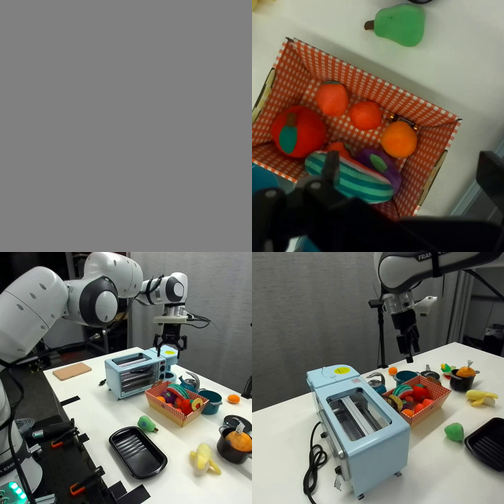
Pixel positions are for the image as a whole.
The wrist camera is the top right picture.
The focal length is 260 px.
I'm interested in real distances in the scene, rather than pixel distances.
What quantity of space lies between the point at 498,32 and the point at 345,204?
0.471 metres

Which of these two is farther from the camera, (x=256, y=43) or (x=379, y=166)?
(x=256, y=43)

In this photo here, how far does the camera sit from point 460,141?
0.466 m

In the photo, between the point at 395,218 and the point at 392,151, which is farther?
the point at 392,151

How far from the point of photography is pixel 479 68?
0.464 m

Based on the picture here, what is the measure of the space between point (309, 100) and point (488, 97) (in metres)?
0.311

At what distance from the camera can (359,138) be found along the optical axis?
441 millimetres

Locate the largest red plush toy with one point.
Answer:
(309, 131)

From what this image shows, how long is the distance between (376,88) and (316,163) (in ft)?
0.448

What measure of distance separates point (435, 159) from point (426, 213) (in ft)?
0.511

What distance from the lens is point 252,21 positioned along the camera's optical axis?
0.439 meters

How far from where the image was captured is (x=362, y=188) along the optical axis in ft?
1.076

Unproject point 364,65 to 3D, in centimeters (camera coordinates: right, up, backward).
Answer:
(-2.5, 10.7, -45.2)

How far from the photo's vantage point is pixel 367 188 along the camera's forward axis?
1.083ft

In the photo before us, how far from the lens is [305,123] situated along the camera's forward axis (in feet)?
1.191

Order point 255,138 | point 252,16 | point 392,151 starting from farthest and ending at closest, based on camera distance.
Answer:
point 252,16 → point 392,151 → point 255,138

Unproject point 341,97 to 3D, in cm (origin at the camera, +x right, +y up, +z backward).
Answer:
(-5.7, 4.4, -39.4)

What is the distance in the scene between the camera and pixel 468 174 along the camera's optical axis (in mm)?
469

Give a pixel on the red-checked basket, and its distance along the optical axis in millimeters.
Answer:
[357, 75], 357 millimeters
